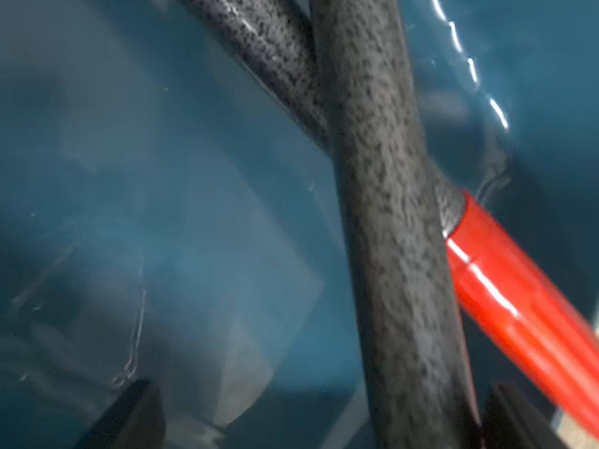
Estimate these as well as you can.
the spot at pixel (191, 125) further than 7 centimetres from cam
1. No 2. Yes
2.
